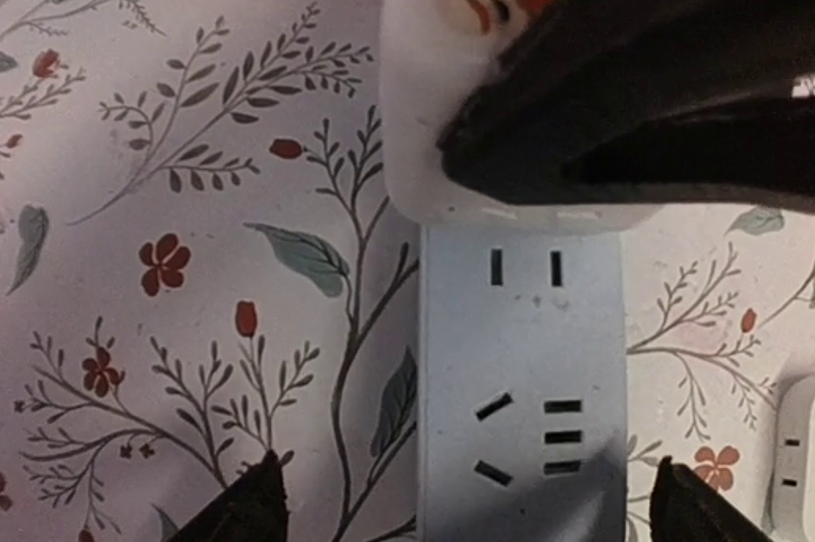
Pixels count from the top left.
[request] To crop the plug out of the photo while keeping the pale grey power strip, which edge should you trim from: top or bottom?
[reply] top
[request] Would `dist(the plug) > dist(the pale grey power strip)` evaluate to true, with dist measured from the camera?
[reply] no
